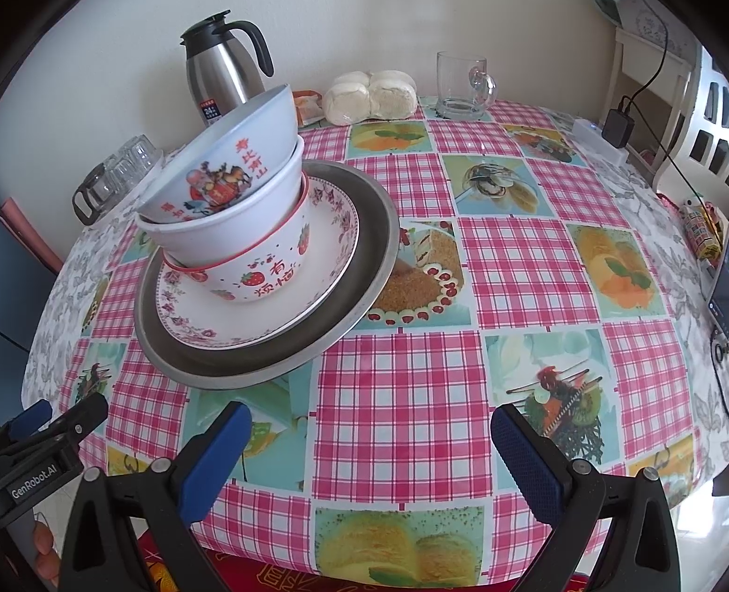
How far is the blue-white printed bowl at (228,172) from me, looking through this camera? Roughly is fine. Answer: 111 mm
Please determine whether the metal plate at (364,215) is closer to the camera than the plain white bowl at (232,229). (Y/N) Answer: N
closest to cam between the floral white plate at (335,252) and the strawberry bowl at (270,275)? Answer: the strawberry bowl
From the camera, how far is the surface at (310,284)? Roughly is fine. Answer: 211 mm
The surface at (537,283): less than 500 mm from camera? (Y/N) Answer: Y
I'd like to know the distance between the strawberry bowl at (270,275) and the blue-white printed bowl at (228,172). Roughly is fine. Answer: 80 mm
Which is further into the scene, the surface at (326,391) or the surface at (336,174)? Answer: the surface at (336,174)
